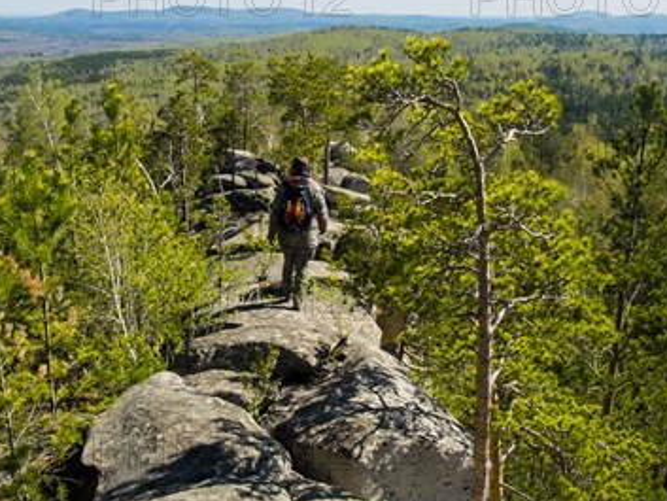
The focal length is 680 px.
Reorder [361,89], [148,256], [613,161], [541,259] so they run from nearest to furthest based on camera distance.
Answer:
1. [361,89]
2. [541,259]
3. [148,256]
4. [613,161]

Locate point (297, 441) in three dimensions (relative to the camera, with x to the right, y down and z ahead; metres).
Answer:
(-0.69, 3.51, 12.92)

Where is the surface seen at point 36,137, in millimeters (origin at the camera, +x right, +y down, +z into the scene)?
(-26697, -10172, 58973)

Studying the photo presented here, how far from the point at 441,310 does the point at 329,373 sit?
137 inches

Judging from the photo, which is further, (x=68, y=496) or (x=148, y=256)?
(x=148, y=256)

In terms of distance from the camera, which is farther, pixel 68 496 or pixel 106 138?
pixel 106 138

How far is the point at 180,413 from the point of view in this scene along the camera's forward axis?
1165cm

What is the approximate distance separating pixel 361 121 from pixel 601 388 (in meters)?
16.2

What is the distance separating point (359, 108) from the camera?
10.2 metres

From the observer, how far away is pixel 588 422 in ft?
51.1

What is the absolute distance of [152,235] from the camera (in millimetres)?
16103

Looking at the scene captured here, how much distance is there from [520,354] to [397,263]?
3.69 metres

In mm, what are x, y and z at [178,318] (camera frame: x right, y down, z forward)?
(-3760, 1635, 16427)

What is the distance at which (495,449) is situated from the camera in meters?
15.1

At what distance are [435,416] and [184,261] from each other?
21.1ft

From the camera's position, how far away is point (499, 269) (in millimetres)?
12691

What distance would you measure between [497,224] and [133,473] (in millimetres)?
7035

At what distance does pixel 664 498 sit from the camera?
22912mm

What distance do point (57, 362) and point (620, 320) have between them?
68.0 ft

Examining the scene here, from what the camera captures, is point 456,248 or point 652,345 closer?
point 456,248

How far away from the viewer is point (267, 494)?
9.31 meters

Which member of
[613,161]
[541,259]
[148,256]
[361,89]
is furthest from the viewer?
[613,161]

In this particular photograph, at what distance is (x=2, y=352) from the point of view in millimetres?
11497
